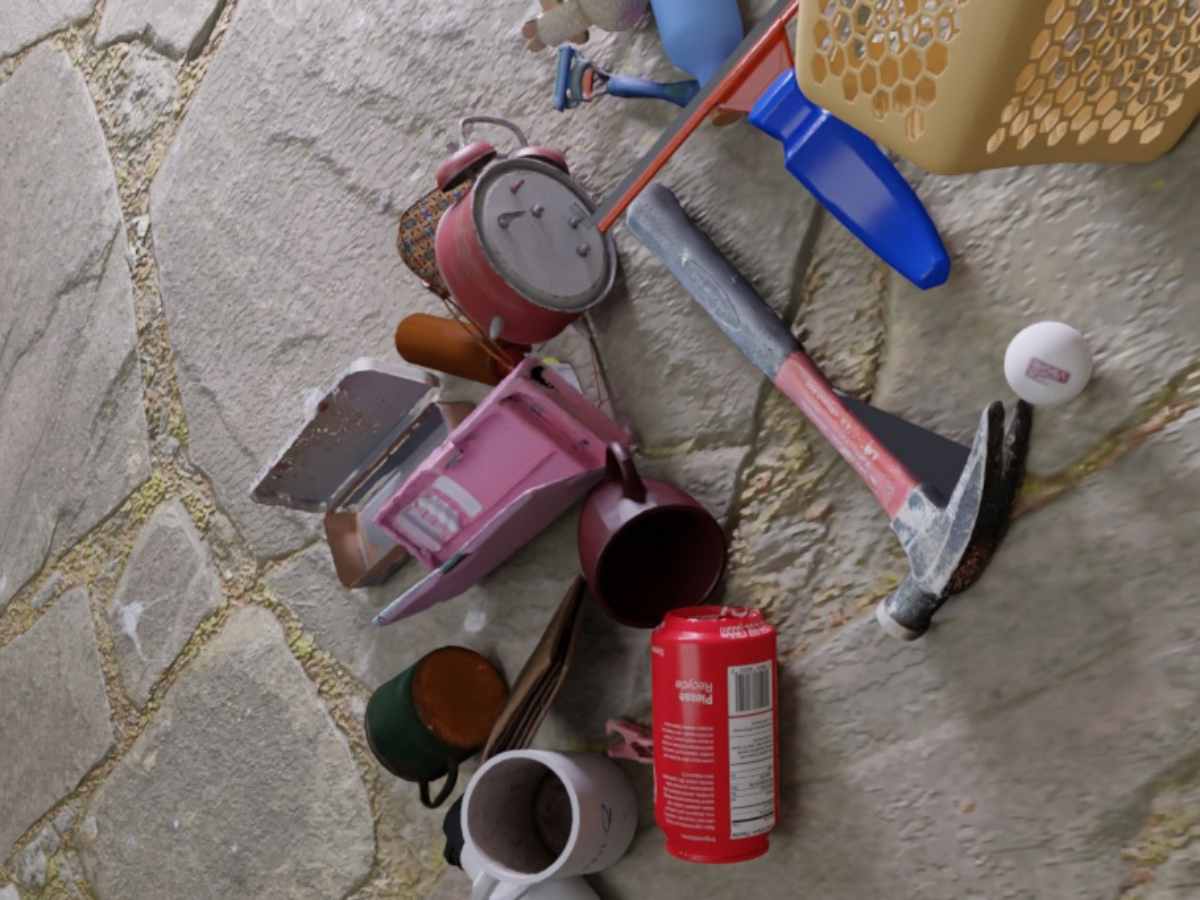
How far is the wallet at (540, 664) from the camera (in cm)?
99.1
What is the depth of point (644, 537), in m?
0.855
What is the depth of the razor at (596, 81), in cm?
91.8
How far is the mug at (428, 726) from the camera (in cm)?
108.1
